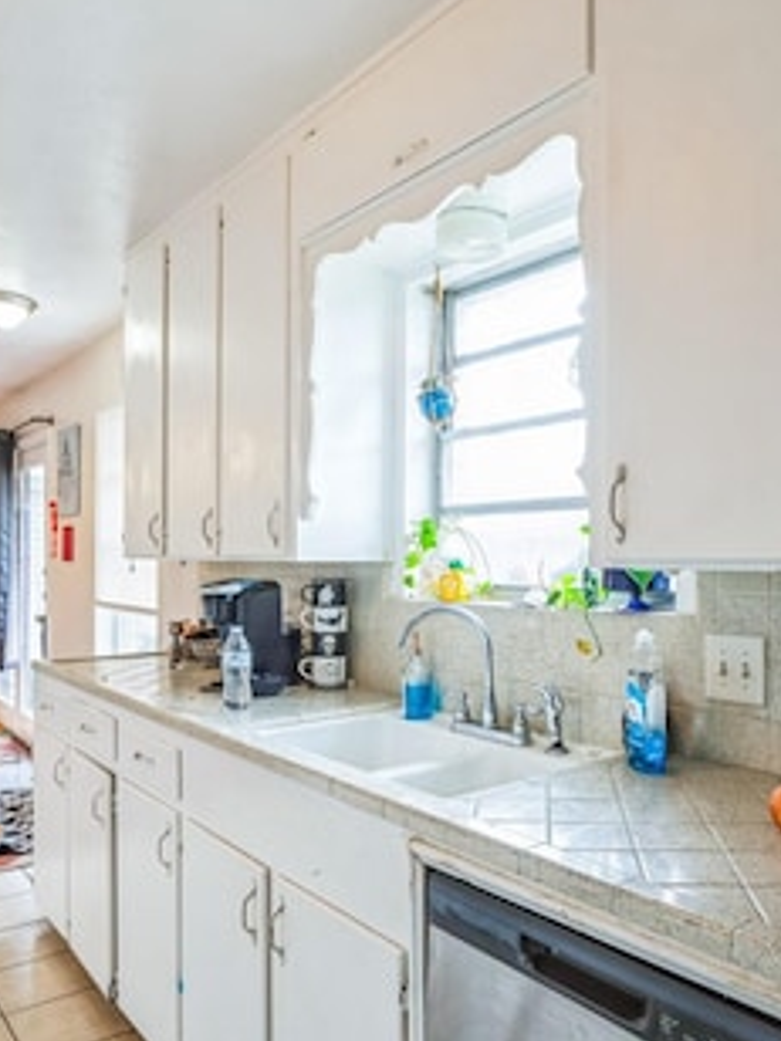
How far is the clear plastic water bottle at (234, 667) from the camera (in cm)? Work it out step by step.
Opposite edges: (236, 624), (236, 710)
True size ~ 20.8 cm
Size in the image = 710 - 624 = 86 px
Focal length ~ 860 px
Distance = focal length * true size / size in the image = 860 * 20.8 / 86 = 208.0 cm
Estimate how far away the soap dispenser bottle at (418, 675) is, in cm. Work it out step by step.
Opposite edges: (418, 638), (418, 721)
True size ~ 19.7 cm
Size in the image = 721 - 638 = 83 px
Distance = focal length * true size / size in the image = 860 * 19.7 / 83 = 204.1 cm
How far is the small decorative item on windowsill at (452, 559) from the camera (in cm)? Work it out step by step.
Opposite edges: (399, 564), (487, 564)
True size ~ 23.0 cm
Size in the image = 487 - 399 = 88 px
Distance = focal length * true size / size in the image = 860 * 23.0 / 88 = 224.8 cm
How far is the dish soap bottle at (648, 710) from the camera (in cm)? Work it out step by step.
Opposite edges: (646, 628), (646, 774)
True size ~ 25.3 cm
Size in the image = 774 - 628 = 146 px
Distance = focal length * true size / size in the image = 860 * 25.3 / 146 = 149.0 cm
